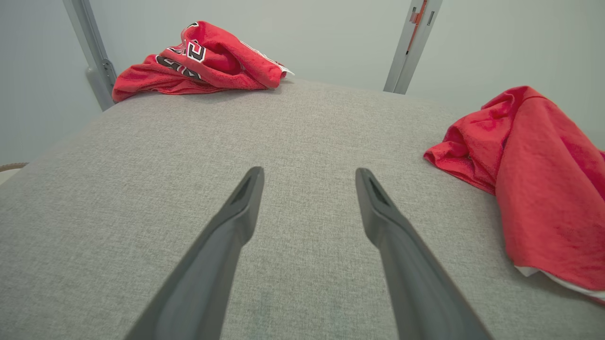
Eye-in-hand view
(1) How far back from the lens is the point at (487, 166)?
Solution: 22.9 centimetres.
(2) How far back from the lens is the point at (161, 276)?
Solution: 15.9 centimetres.
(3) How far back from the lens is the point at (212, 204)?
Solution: 20.0 centimetres.
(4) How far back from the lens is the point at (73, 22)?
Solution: 62.5 centimetres.
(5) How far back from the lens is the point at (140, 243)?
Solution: 17.1 centimetres.
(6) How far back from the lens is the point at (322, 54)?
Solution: 70.9 centimetres.
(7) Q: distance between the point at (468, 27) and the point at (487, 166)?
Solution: About 60.1 centimetres, straight-line.
